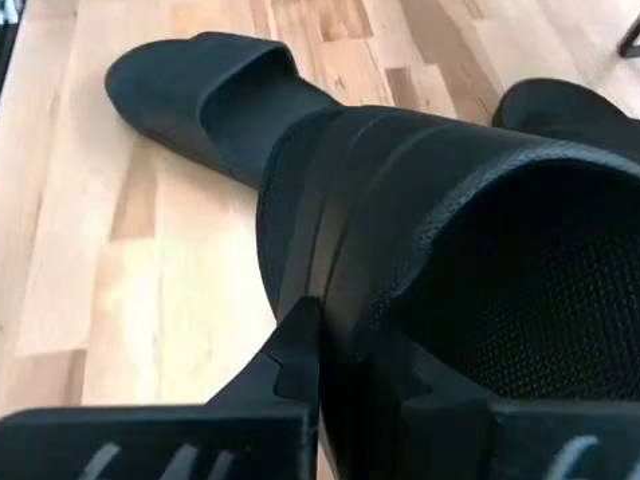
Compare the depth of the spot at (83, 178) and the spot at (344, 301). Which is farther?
spot at (83, 178)
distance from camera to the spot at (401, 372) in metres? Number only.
0.068
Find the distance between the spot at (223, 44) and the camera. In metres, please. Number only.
0.284
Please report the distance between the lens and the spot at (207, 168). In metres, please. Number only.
0.302
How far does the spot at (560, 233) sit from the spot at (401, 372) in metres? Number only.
0.085
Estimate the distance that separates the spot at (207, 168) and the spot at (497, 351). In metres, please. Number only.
0.230
